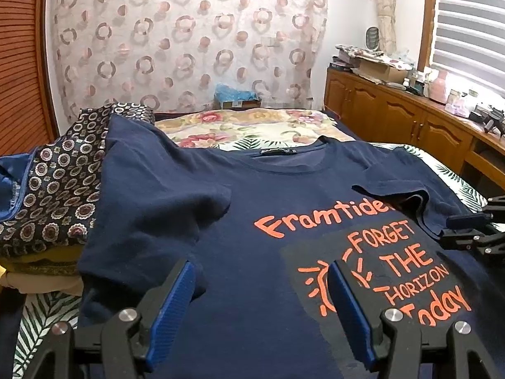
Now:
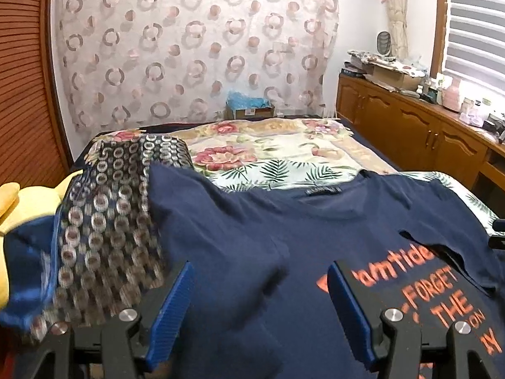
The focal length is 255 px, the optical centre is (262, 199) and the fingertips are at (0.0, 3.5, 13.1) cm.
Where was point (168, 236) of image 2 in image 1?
[110, 158]
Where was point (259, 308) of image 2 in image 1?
[191, 238]
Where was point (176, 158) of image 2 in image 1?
[138, 117]
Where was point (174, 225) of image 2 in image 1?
[117, 151]
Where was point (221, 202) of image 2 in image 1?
[173, 152]
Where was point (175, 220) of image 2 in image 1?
[119, 148]
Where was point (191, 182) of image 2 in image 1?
[146, 130]
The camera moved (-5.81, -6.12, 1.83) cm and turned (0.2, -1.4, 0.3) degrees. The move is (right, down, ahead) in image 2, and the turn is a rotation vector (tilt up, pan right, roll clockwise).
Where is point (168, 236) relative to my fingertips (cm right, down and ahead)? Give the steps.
Same point in image 1: (110, 158)
Lens distortion: too large to triangulate
Depth by eye ≈ 17.7 cm
Right of the camera ≈ -6.9 cm
Down from the camera ≈ 2.8 cm
From the fingertips = (right, down, depth) − fingertips = (-6.9, 2.8, 17.7) − (0.0, 3.5, 13.1) = (-6.9, -0.7, 4.6) cm
Would closing now pinch that exact spot? no
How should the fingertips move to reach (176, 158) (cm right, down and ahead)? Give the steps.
Same point in image 1: (138, 117)
Lens distortion: too large to triangulate
Depth by eye ≈ 30.0 cm
Right of the camera ≈ -10.7 cm
Down from the camera ≈ -5.0 cm
From the fingertips = (right, down, depth) − fingertips = (-10.7, -5.0, 30.0) − (0.0, 3.5, 13.1) = (-10.7, -8.5, 16.9) cm
Would closing now pinch that exact spot? no
